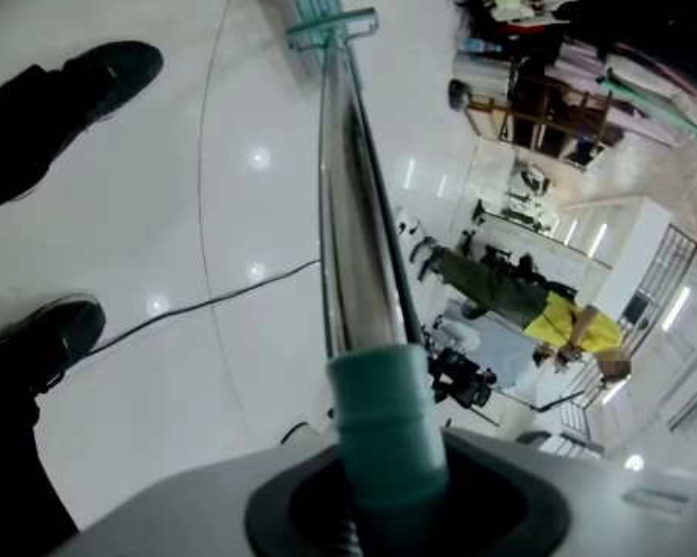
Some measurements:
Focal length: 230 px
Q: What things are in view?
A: Metal pole, teal fittings, black shoes, cable, person in yellow top, pile of fabrics
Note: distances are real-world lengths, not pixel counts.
Q: Distance between the point at (490,330) and the point at (419,391) please
Roughly is fine.
A: 3.76 m
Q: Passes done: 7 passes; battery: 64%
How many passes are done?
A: 7 passes
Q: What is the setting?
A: It is a brightly lit indoor room with a shiny pale floor.
Q: camera distance: the point at (357,433) less than the point at (509,187)?
A: Yes
Q: Could you estimate how far the point at (240,273) is from the camera? Roughly is fine.
A: 0.55 m
Q: What is the direct line distance between the point at (240,273) and the point at (394,434)? Roughly is fine.
A: 0.57 m
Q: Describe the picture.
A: A shiny metal pole with teal fittings extends over a glossy floor, with someone's black shoes on the left and a person in a yellow top in the background.
